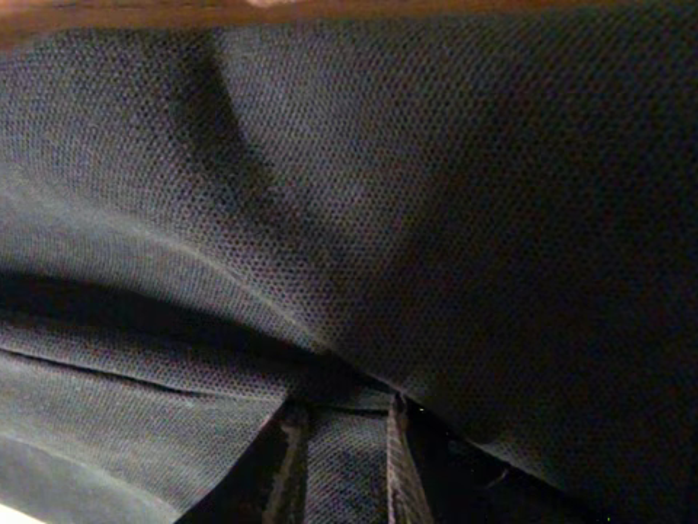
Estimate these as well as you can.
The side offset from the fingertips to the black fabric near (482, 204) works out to 1.9 centimeters right.
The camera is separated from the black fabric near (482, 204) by 6.9 centimeters.
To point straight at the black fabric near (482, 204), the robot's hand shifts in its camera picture up.
